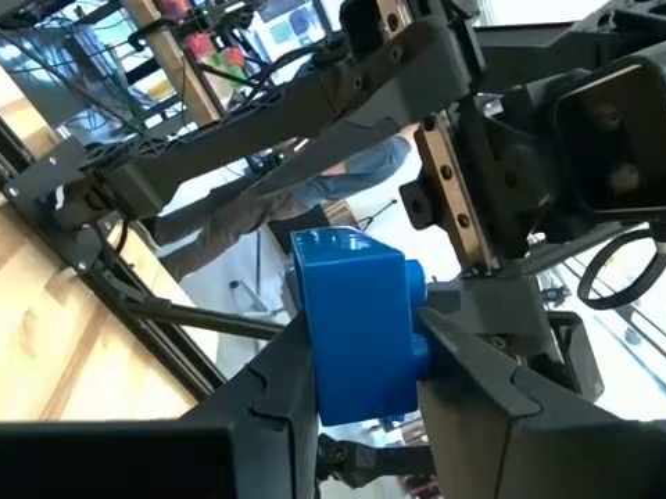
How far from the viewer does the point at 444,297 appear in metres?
0.160

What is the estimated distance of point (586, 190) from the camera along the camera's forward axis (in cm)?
16.2

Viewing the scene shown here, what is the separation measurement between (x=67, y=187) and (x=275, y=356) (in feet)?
1.804

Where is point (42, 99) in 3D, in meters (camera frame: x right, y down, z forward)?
(-1.281, -0.663, 1.961)

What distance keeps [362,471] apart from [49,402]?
1.777 ft

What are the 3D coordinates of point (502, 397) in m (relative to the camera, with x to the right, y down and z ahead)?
(0.025, 0.021, 0.064)

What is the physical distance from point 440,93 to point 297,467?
0.127 m

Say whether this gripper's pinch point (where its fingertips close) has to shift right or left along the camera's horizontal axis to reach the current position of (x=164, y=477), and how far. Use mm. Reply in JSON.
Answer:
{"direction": "left", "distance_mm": 23}

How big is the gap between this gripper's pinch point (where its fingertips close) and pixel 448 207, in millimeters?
90

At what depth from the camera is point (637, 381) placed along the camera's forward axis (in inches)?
133.58

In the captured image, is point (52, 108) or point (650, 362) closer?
point (52, 108)

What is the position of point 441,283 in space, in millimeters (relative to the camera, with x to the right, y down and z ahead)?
(42, 13, 174)

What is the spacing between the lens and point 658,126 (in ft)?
0.426

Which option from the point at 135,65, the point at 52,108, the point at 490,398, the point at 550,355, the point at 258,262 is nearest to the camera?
the point at 490,398

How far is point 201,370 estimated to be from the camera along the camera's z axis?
0.698m

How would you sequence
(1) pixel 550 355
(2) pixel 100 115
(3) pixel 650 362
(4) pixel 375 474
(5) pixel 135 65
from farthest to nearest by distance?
(3) pixel 650 362
(5) pixel 135 65
(2) pixel 100 115
(4) pixel 375 474
(1) pixel 550 355

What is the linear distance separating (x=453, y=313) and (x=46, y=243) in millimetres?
518

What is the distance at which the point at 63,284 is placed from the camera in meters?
0.520

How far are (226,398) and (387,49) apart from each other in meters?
0.140

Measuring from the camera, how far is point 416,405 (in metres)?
0.090

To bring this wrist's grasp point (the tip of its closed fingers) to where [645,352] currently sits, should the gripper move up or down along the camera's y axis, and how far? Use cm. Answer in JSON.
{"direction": "down", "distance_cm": 76.3}

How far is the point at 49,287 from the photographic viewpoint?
0.496m

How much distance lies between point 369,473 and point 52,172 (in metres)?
0.681

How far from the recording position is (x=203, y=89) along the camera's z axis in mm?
1692

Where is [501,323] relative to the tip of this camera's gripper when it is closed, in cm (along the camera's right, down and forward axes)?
(5.1, 0.6, 5.1)

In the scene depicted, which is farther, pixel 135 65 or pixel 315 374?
pixel 135 65

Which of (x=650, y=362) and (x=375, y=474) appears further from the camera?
(x=650, y=362)
